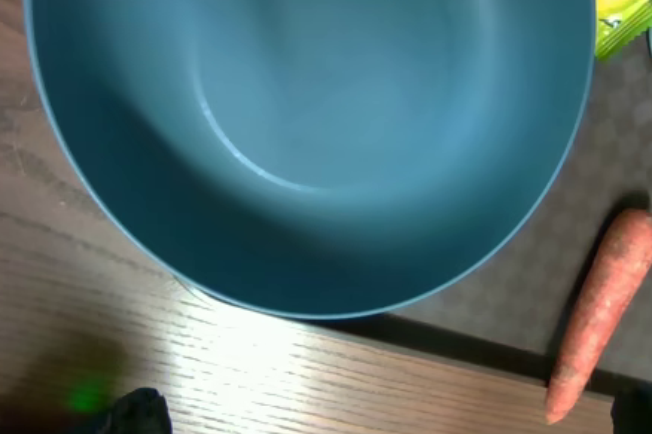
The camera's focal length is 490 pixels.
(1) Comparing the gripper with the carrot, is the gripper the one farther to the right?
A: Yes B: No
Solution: B
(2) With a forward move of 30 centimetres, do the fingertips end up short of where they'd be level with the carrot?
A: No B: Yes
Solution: A
